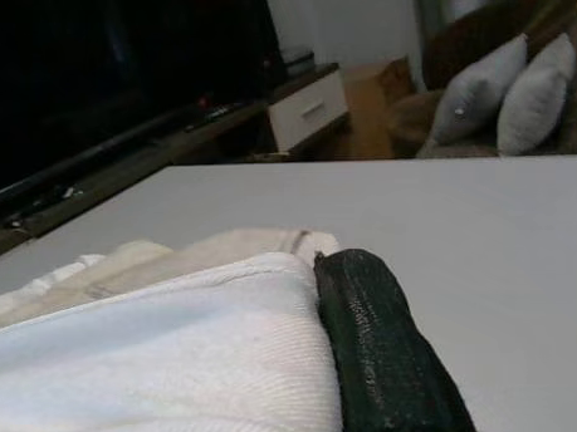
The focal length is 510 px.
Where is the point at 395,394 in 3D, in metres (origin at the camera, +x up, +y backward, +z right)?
(-0.021, -0.060, 0.013)

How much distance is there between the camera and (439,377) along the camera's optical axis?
0.204 feet

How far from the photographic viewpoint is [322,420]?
62mm

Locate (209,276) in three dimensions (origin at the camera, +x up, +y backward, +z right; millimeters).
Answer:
(-12, -93, -15)

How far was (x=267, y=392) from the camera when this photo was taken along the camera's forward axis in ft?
0.213

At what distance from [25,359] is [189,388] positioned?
47mm

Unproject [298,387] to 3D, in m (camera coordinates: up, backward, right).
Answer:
(-0.023, -0.065, 0.001)

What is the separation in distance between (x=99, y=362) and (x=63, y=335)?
0.051 feet

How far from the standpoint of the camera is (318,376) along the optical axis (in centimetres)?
6.7

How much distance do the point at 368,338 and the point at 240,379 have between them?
0.060 ft

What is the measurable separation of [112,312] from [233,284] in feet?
0.087

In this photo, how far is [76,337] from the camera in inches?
3.76

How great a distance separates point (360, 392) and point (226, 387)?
0.018 metres

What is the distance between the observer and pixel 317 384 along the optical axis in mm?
66

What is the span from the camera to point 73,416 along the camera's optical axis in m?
0.076

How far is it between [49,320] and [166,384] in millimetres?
44

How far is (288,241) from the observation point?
0.471 m

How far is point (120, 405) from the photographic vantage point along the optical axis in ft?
0.244
